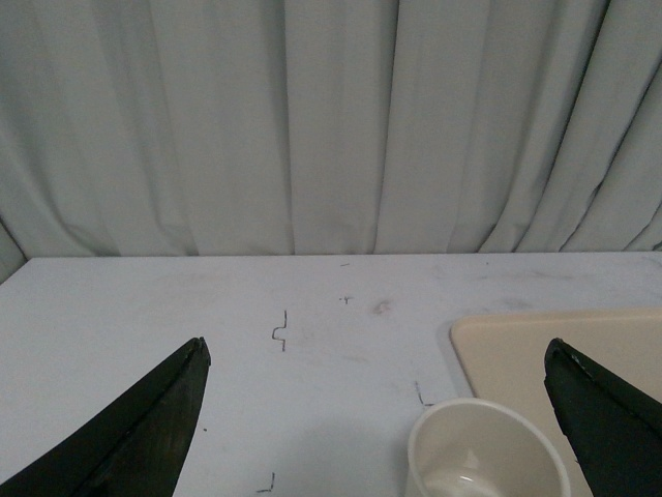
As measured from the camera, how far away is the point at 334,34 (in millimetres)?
433

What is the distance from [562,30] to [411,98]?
0.561ft

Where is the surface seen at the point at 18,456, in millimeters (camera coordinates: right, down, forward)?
(-263, 169, 345)

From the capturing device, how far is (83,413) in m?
0.381

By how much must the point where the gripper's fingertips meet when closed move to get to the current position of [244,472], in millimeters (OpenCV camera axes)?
(-79, 155, 231)

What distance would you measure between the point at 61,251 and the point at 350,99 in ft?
1.571

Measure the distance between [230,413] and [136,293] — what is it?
24.8 centimetres

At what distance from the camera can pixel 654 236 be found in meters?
0.619

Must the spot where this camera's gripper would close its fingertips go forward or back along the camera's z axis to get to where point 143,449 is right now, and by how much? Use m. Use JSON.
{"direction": "back", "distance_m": 0.030}

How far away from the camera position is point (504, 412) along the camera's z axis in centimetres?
28.8

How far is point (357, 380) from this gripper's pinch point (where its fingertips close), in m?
0.332

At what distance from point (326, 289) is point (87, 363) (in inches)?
11.26

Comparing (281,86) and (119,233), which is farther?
(119,233)

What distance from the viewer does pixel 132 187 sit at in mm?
535

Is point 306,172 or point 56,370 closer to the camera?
point 56,370

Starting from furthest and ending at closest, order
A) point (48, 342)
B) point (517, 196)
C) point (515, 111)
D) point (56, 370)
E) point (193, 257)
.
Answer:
point (193, 257) > point (517, 196) > point (515, 111) > point (48, 342) > point (56, 370)

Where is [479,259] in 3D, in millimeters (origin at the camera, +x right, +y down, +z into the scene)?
(222, 7, 615)

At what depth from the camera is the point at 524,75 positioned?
47.5cm

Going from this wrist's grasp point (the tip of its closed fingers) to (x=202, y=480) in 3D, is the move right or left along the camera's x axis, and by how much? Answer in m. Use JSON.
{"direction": "left", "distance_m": 0.111}

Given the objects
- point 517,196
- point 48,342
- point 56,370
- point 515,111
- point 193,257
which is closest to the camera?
point 56,370

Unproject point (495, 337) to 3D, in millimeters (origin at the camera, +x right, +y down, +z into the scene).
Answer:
(188, 94, 468)

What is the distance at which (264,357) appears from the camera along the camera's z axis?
0.443 m

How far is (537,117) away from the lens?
493mm

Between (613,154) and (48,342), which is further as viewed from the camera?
(613,154)

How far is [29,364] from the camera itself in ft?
1.421

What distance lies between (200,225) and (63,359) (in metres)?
0.231

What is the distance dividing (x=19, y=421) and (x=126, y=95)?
1.150 ft
